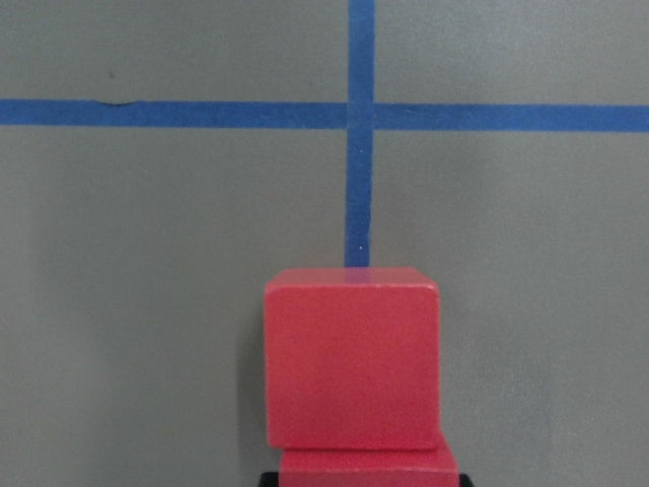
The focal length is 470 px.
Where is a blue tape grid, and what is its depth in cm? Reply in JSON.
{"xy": [359, 116], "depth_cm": 18.0}
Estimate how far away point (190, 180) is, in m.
0.185
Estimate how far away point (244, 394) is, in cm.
19.0
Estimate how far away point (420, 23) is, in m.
0.177
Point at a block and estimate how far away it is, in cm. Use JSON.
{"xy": [352, 334], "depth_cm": 13.2}
